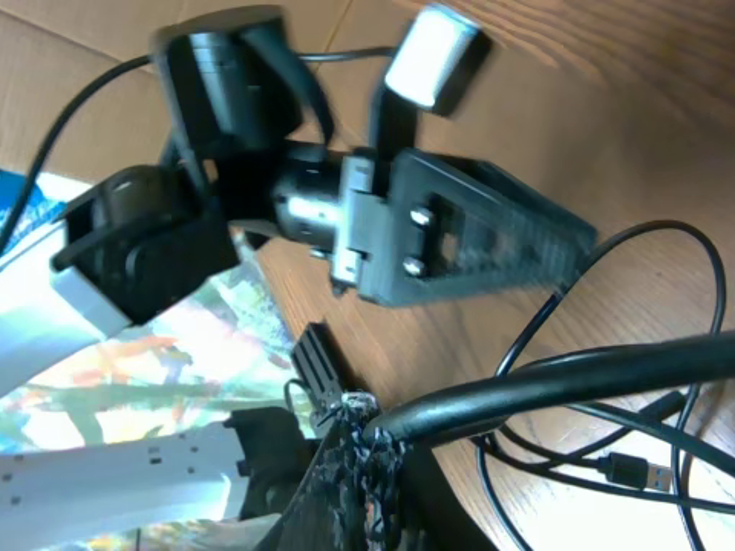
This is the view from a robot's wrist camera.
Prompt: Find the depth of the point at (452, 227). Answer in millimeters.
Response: Somewhere near 210 millimeters.

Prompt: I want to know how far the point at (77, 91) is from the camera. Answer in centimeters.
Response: Roughly 70.8 centimeters from the viewpoint.

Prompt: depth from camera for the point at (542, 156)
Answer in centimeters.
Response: 44.0 centimeters from the camera.

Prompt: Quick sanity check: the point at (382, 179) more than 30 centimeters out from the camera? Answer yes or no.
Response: no

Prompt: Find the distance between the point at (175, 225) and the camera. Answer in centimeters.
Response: Depth: 24.3 centimeters.

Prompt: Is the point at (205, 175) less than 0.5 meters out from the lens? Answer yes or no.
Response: yes

